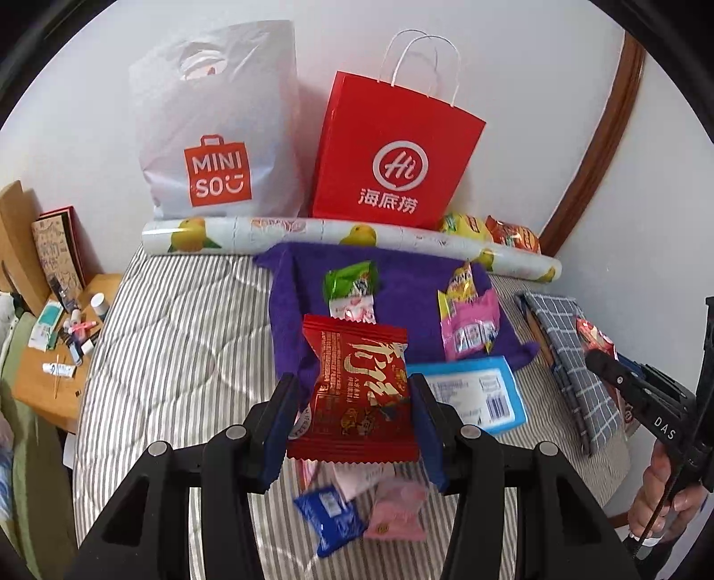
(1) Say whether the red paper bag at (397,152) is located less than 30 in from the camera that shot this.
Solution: Yes
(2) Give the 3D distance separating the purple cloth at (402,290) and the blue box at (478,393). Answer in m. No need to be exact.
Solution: 0.20 m
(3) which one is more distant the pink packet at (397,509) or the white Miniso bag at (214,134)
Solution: The white Miniso bag
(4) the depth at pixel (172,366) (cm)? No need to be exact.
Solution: 25 cm
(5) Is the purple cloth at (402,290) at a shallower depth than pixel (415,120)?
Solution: No
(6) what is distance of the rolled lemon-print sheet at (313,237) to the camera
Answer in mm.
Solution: 375 mm
